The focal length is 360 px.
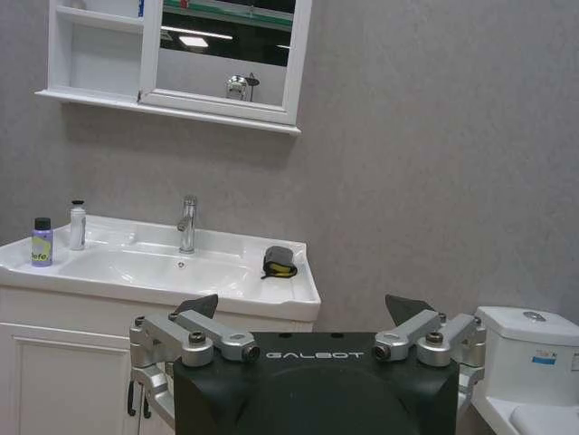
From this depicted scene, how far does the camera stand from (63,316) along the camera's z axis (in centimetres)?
79.5

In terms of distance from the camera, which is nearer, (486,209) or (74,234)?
(74,234)

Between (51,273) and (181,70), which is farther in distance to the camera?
(181,70)

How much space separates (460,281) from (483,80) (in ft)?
2.307

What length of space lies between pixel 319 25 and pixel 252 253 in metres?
0.775

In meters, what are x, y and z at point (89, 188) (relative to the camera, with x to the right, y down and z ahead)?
(-0.671, -0.105, 1.199)

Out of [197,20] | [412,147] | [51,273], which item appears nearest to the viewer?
[51,273]

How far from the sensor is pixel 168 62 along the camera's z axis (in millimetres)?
1063

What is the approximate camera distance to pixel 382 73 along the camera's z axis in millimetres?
1152

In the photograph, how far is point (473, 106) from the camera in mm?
1175

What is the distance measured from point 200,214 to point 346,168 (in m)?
0.529

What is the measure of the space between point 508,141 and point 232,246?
1019 mm

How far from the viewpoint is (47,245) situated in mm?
878

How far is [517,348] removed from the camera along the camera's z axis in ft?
3.748

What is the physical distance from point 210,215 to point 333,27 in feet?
2.427

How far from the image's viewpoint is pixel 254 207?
1.227 meters

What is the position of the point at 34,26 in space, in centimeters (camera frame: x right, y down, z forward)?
(-79.4, -61.3, 110.8)

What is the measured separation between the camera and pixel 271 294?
3.090ft

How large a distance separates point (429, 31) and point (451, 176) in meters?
0.482

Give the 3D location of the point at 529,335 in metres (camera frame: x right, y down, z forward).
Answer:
(0.799, 0.379, 1.133)

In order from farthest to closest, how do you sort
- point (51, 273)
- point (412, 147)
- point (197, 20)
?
point (412, 147)
point (197, 20)
point (51, 273)

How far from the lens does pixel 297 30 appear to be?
102.5 centimetres
